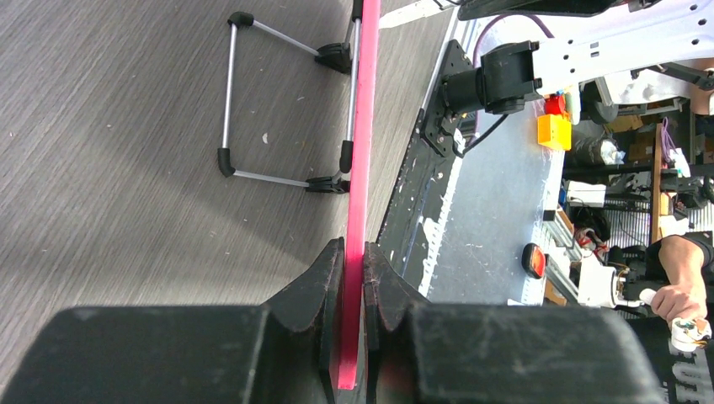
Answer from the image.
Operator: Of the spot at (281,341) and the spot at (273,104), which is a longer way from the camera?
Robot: the spot at (273,104)
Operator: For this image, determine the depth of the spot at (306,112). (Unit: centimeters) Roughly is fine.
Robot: 39 cm
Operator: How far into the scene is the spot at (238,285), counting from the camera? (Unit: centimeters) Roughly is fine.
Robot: 33 cm
